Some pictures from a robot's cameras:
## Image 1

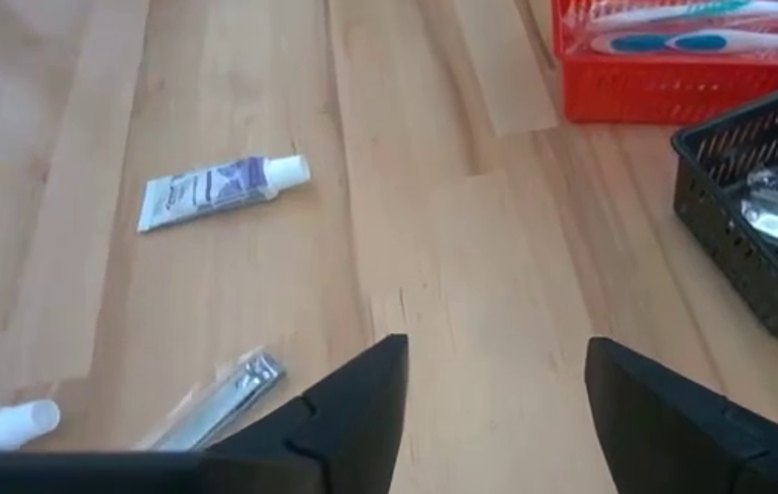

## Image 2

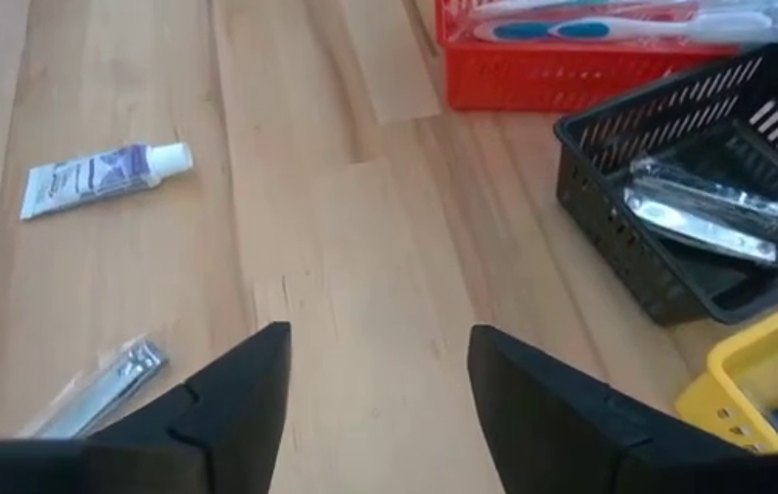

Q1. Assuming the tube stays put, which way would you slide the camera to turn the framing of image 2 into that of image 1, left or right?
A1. Left.

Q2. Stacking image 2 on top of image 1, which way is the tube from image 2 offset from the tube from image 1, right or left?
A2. Left.

